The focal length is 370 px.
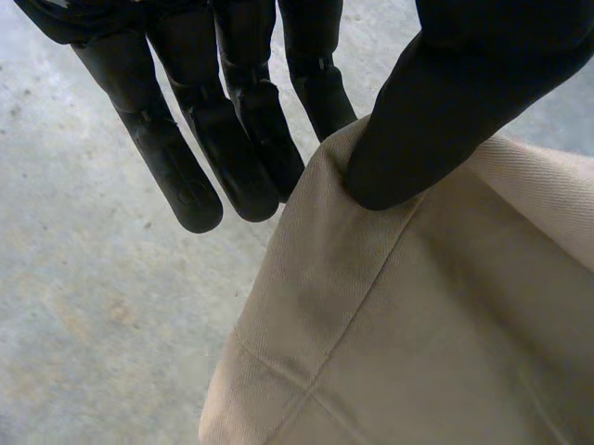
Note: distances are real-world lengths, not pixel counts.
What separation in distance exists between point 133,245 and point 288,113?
37.9cm

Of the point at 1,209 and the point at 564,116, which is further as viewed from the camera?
the point at 564,116

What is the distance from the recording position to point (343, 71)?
0.783 meters

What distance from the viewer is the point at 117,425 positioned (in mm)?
516

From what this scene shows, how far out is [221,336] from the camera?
584 millimetres

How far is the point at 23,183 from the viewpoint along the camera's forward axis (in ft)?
1.850

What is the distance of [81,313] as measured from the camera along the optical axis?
0.540 m

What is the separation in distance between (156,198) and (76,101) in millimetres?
219

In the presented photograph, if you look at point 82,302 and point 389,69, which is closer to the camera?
point 82,302

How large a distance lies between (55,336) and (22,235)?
162mm

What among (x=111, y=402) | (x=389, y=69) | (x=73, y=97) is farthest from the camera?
(x=389, y=69)

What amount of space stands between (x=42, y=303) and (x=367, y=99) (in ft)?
2.287

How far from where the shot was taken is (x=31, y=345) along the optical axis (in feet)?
1.685

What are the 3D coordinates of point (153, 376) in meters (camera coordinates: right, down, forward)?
(-0.217, 0.227, 0.543)

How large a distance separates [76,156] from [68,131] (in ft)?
0.155

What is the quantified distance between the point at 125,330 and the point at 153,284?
0.258ft

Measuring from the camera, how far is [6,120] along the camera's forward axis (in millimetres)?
580

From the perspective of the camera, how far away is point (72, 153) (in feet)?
1.952

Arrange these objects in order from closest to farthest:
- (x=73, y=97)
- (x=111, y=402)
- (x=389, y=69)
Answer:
1. (x=111, y=402)
2. (x=73, y=97)
3. (x=389, y=69)

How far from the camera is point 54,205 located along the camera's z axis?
0.567 meters

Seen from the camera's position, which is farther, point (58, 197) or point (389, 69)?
point (389, 69)

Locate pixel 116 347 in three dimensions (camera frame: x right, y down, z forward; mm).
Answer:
(-271, 182, 541)

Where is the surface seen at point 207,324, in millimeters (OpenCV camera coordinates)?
(-145, 158, 582)
